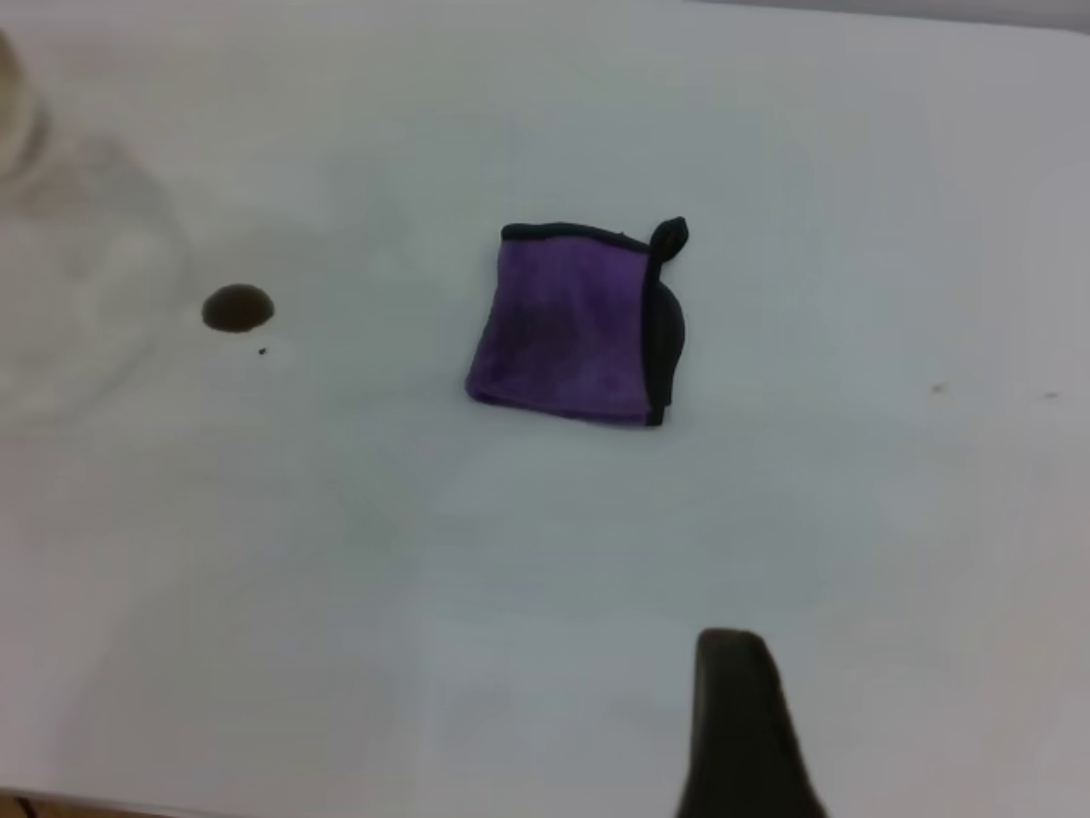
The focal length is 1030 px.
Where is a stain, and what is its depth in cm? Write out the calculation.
Position in the image: (237, 307)
Opposite edges: (203, 308), (275, 308)
Size in pixels = 275 - 203 = 72 px
Physical size ~ 4.1 cm
Depth = focal length * physical size / size in pixels = 1030 * 4.1 / 72 = 58.7 cm
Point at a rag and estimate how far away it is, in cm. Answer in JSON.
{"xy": [571, 324], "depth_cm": 58.0}
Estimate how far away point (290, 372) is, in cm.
57.2
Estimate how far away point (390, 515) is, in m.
0.525
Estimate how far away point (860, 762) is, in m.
0.459
